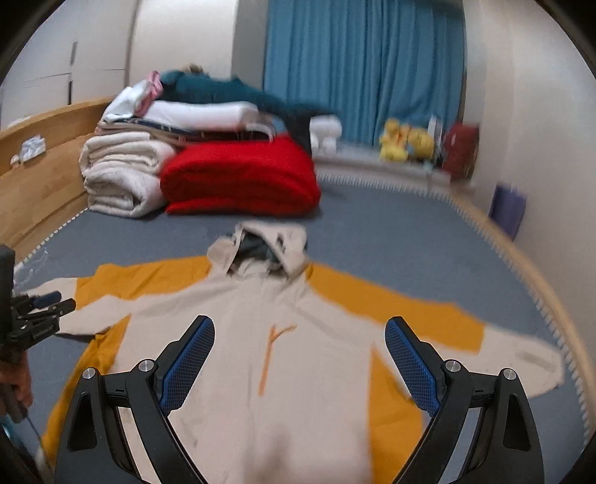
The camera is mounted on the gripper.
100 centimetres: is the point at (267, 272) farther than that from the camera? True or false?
False.
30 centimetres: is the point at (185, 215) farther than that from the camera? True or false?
True.
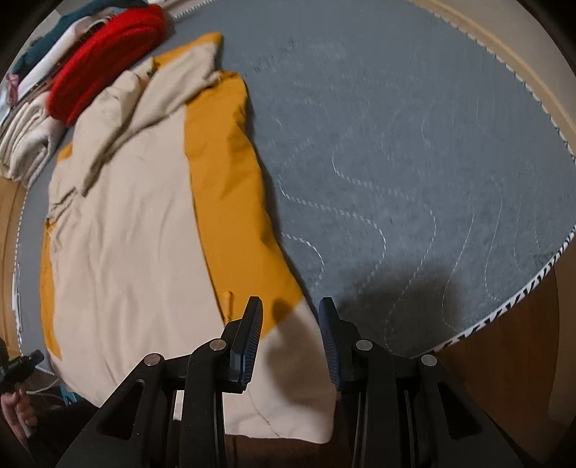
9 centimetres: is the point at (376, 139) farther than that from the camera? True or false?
True.
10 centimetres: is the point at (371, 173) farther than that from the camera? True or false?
True.
